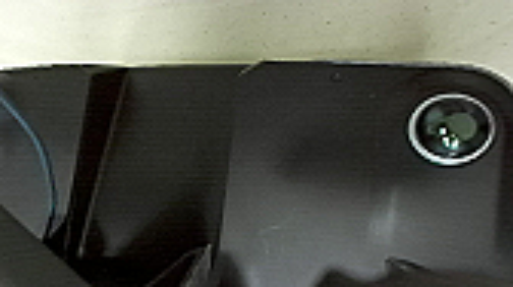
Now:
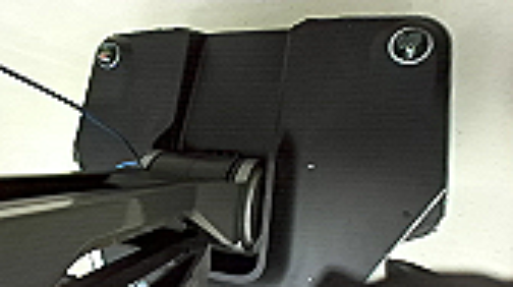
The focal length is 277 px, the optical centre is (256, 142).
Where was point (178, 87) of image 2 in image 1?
[73, 162]
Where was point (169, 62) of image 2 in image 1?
[62, 120]
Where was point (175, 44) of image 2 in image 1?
[70, 91]
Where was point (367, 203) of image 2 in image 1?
out of view
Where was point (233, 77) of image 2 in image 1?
[160, 144]
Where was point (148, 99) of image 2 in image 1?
[32, 177]
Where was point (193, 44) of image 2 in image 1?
[100, 90]
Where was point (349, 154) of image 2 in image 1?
out of view
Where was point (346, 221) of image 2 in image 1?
out of view
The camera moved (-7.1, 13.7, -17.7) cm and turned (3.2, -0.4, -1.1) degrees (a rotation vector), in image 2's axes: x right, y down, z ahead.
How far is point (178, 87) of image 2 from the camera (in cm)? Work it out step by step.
Match in image 1: (73, 162)
Lens distortion: small
Corrected for the turn = (73, 162) rotated by (-3.2, 0.4, 1.1) degrees = (74, 174)
Parallax in x = 74 - 178 = -104 px
Pixels from centre = 74 - 256 = -182 px
Depth = (focal length * move right - pixels from centre * move ahead) / parallax = (277 * (-7.1) - (-182) * (-17.7)) / (-104) = (-1966.7 - 3221.4) / (-104) = -5188.1 / (-104) = 49.9 cm
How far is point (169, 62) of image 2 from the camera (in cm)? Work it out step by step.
Match in image 1: (62, 120)
Lens distortion: small
Corrected for the turn = (62, 120) rotated by (-3.2, 0.4, 1.1) degrees = (66, 132)
Parallax in x = 66 - 169 = -103 px
Pixels from centre = 66 - 256 = -190 px
Depth = (focal length * move right - pixels from centre * move ahead) / parallax = (277 * (-7.1) - (-190) * (-17.7)) / (-103) = (-1966.7 - 3363) / (-103) = -5329.7 / (-103) = 51.7 cm
